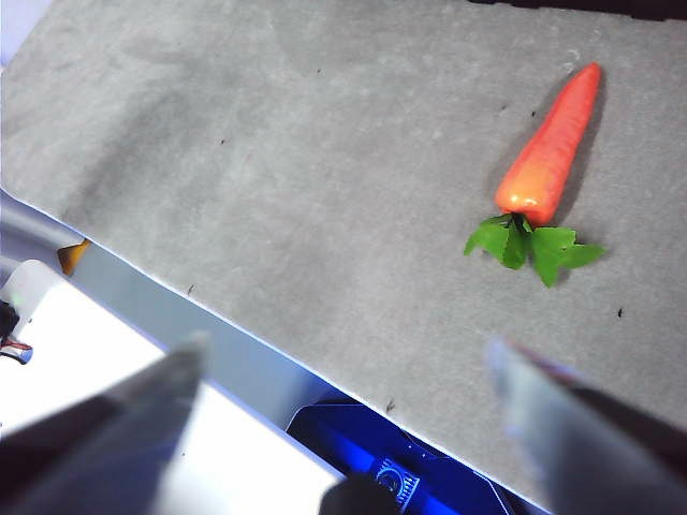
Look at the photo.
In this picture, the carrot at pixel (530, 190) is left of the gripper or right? It's right for the carrot at pixel (530, 190).
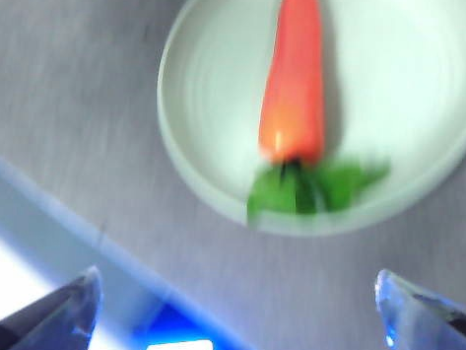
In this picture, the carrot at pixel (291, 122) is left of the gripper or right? It's right for the carrot at pixel (291, 122).
